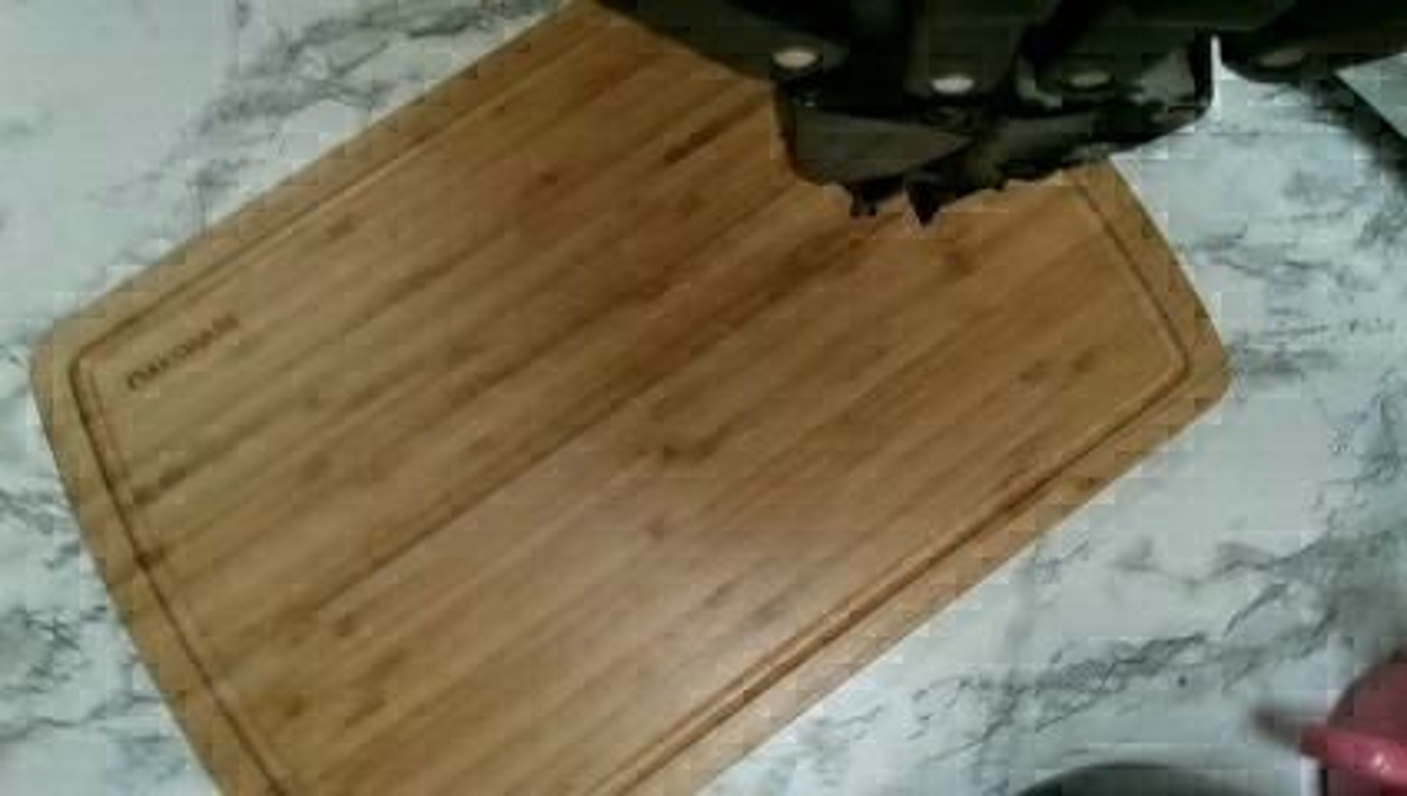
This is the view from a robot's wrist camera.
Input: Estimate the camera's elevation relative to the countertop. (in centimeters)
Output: The camera is at 41.3 centimeters.
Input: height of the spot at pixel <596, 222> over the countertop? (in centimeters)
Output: It's 1.7 centimeters up.
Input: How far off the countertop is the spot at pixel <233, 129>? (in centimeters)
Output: Its height is 0.0 centimeters.
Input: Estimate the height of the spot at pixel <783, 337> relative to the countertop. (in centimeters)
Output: Its height is 1.7 centimeters.
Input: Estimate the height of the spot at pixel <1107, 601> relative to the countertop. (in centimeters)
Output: It's 0.0 centimeters up.
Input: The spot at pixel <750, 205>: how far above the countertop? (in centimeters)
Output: It's 1.7 centimeters up.
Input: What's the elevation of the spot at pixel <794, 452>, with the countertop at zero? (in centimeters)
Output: Its height is 1.5 centimeters.
